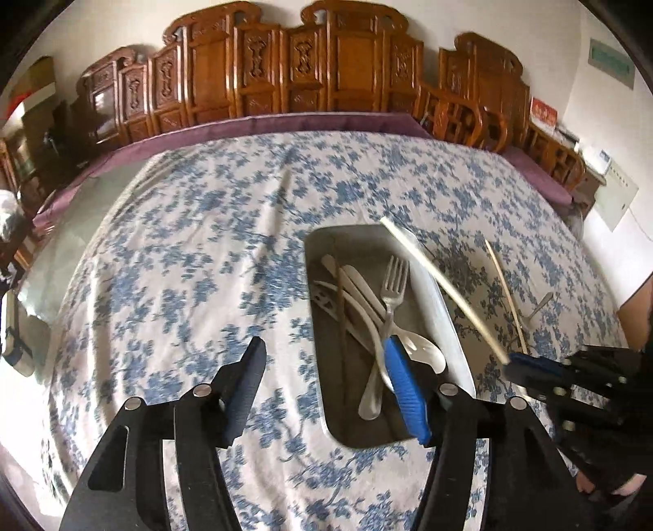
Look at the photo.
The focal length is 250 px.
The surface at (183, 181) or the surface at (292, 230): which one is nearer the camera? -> The surface at (292, 230) is the nearer one.
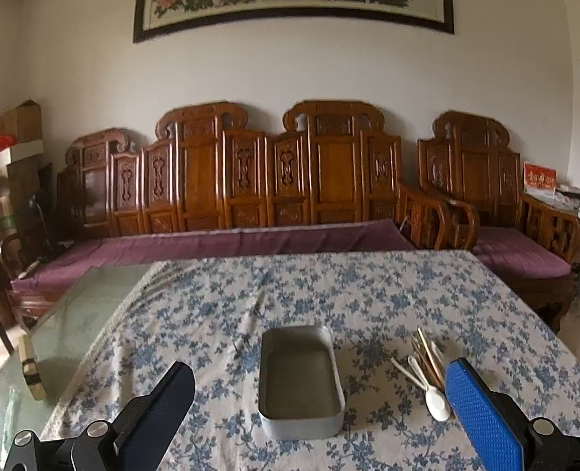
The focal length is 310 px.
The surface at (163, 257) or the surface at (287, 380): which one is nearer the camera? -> The surface at (287, 380) is the nearer one.
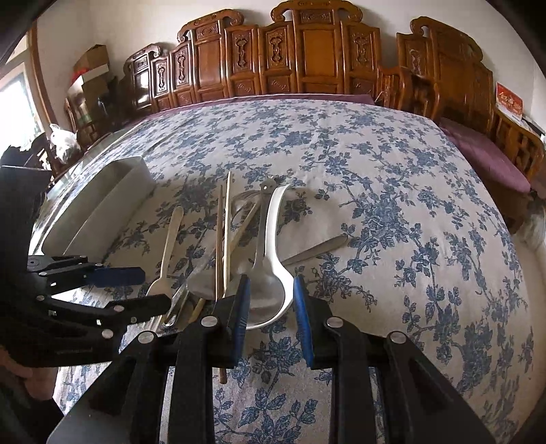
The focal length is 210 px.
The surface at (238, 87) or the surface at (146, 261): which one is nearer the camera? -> The surface at (146, 261) is the nearer one.
